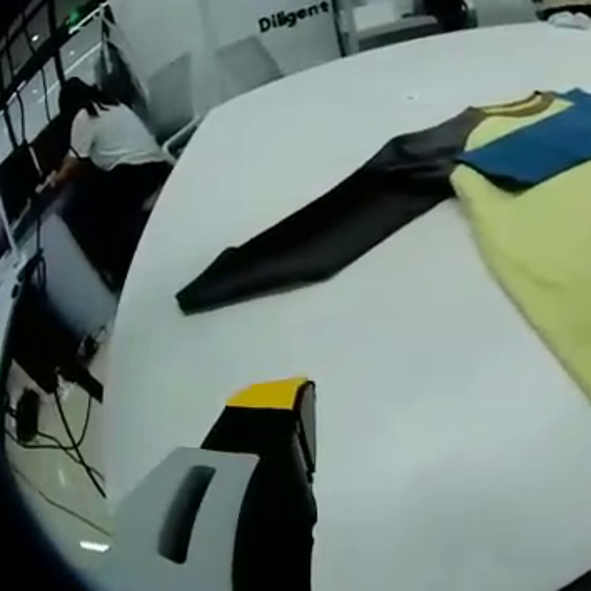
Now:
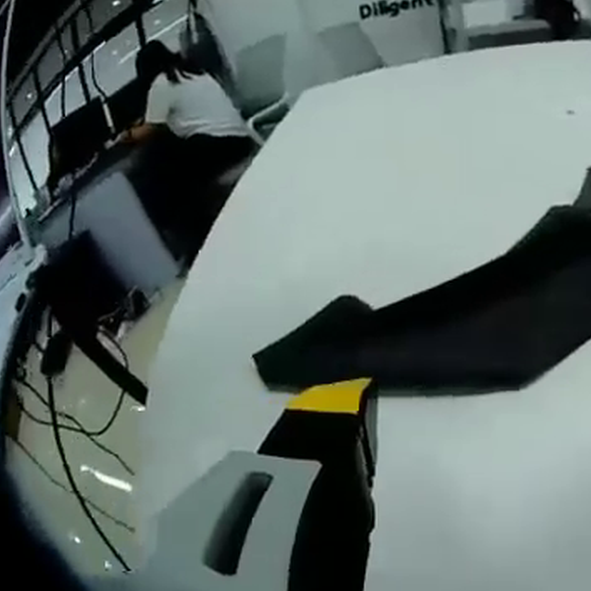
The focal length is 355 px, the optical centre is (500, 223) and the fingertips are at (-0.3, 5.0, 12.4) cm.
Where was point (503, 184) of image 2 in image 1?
[344, 159]
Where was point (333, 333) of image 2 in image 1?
[223, 268]
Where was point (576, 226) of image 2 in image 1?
[374, 174]
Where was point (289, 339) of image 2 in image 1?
[197, 280]
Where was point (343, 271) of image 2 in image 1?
[234, 235]
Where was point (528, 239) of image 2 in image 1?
[341, 188]
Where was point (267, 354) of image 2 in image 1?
[185, 293]
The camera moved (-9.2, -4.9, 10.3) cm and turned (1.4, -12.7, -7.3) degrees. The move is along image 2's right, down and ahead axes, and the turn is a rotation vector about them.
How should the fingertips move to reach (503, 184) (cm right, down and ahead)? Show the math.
Match in image 1: (344, 159)
Lens distortion: too large to triangulate
Depth ~ 32.7 cm
Right of the camera = (x - centre x) * depth / focal length = (503 - 500) * 32.7 / 355 = 0.3 cm
Down from the camera = (y - centre y) * depth / focal length = (184 - 223) * 32.7 / 355 = -3.6 cm
Offset = (right, down, depth) - fingertips = (0.3, -3.6, 32.7) - (-0.3, 5.0, 12.4) = (0.6, -8.6, 20.3) cm
Is that point where the fingertips would close? no
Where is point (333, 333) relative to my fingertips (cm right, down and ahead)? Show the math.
Match in image 1: (223, 268)
Lens distortion: too large to triangulate
Depth ~ 19.2 cm
Right of the camera ~ -10.2 cm
Down from the camera ~ 6.7 cm
Offset = (right, down, depth) - fingertips = (-10.2, 6.7, 19.2) - (-0.3, 5.0, 12.4) = (-9.9, 1.7, 6.8) cm
Is that point where the fingertips would close? no
